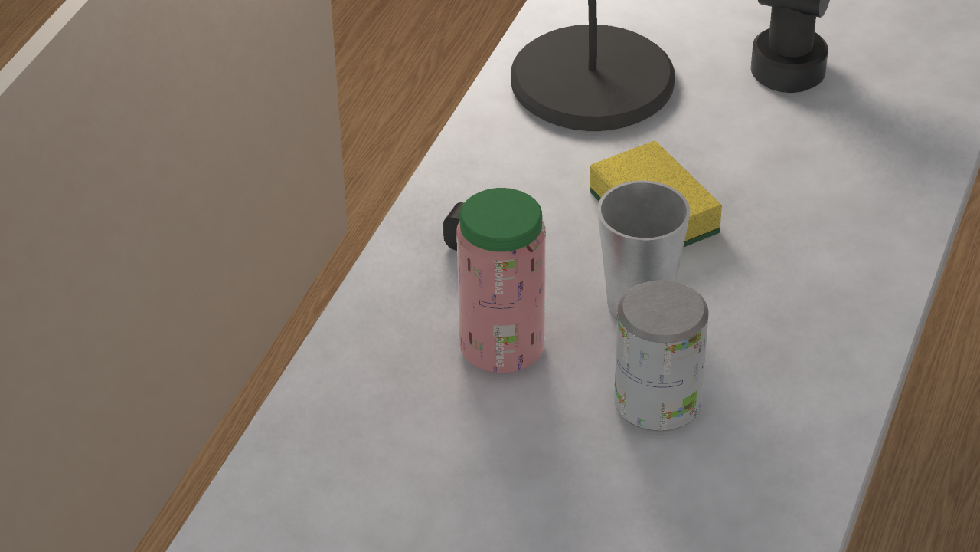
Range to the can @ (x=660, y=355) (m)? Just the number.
1.73
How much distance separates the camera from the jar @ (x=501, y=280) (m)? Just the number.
1.77
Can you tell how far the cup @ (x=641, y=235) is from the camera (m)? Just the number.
1.89
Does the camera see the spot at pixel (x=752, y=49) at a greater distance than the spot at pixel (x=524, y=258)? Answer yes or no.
Yes
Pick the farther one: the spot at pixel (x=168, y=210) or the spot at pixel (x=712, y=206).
spot at pixel (x=168, y=210)
